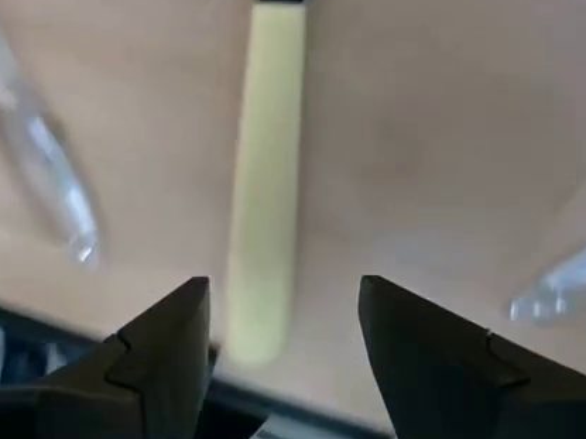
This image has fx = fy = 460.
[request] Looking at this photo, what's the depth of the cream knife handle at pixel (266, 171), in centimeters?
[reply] about 12.3 cm
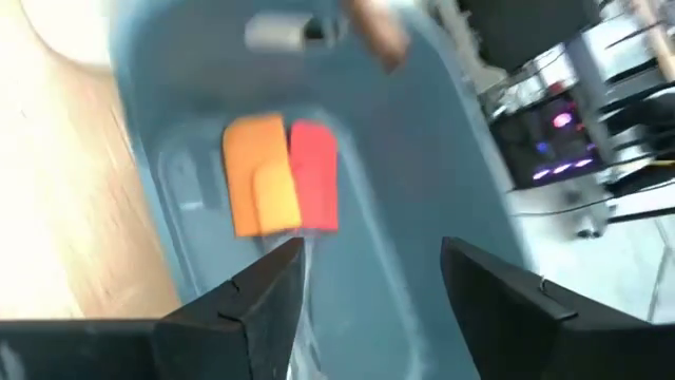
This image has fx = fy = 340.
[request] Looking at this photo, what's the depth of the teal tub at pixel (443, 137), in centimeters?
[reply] about 16.9 cm
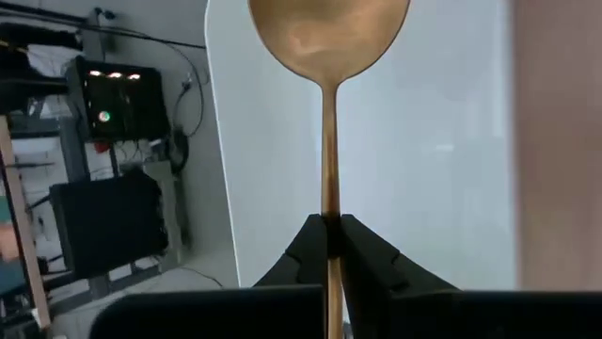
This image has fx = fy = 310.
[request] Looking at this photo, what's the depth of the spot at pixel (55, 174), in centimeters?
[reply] about 191.6 cm
